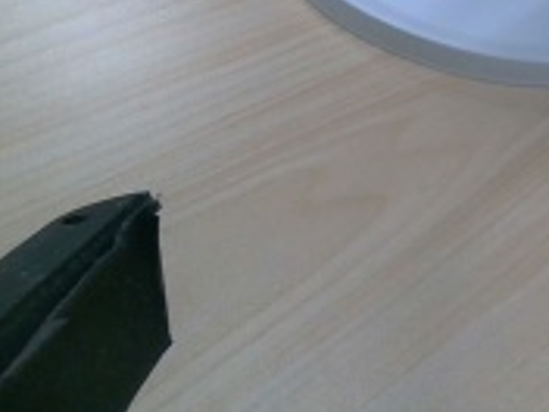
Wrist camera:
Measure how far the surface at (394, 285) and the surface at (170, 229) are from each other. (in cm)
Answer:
6.7
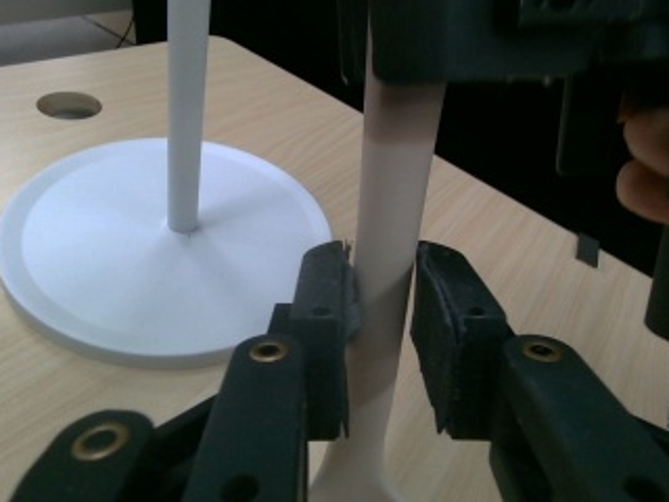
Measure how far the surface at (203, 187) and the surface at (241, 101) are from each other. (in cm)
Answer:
16.2
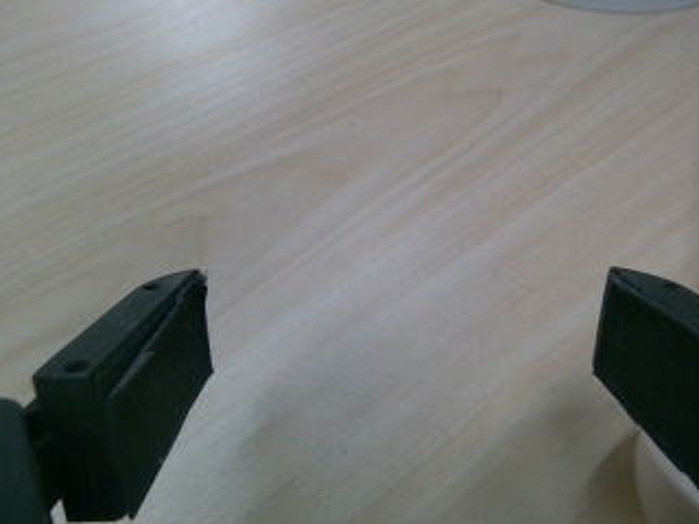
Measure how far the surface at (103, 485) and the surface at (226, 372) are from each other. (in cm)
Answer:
8.6
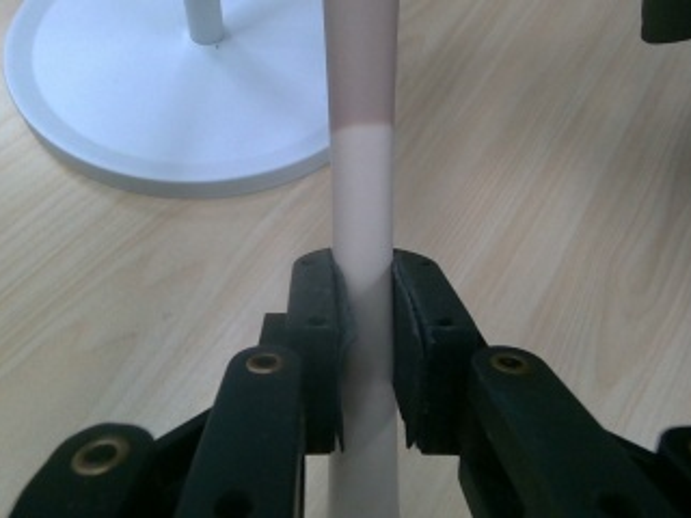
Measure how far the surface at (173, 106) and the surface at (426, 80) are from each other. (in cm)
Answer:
14.2
